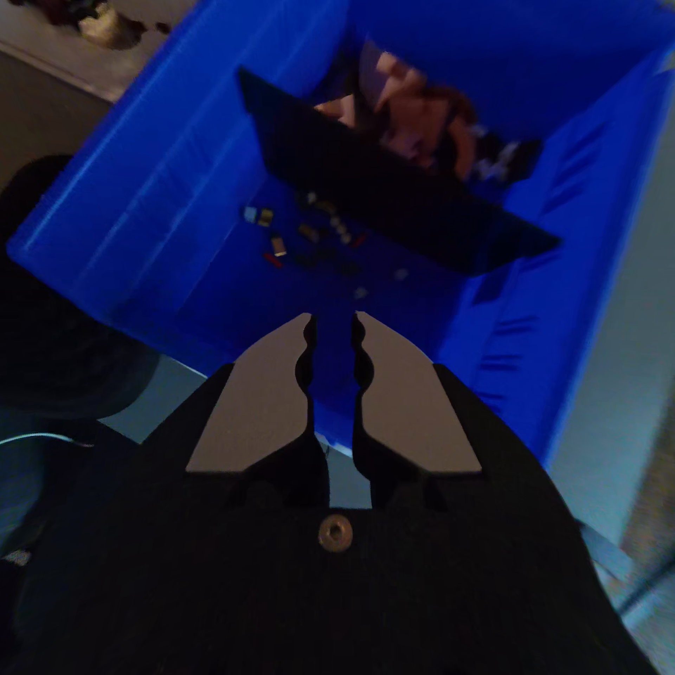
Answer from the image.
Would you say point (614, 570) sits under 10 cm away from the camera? No.
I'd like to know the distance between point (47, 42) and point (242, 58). The vector from point (47, 42) to point (242, 58) has a length of 22.3 cm.
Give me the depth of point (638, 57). The image puts point (638, 57) at a depth of 17.2 cm.
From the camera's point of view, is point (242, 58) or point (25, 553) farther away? Of point (25, 553) and point (242, 58), the more remote from the camera is point (25, 553).
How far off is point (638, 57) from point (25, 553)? The 3D distance between point (25, 553) and point (638, 57) comes to 62.8 cm.
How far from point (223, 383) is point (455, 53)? The Euclidean distance from point (455, 53) to point (223, 383) measures 28.1 cm.
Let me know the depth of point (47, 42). In this image, the depth of point (47, 42) is roughly 23.0 cm.
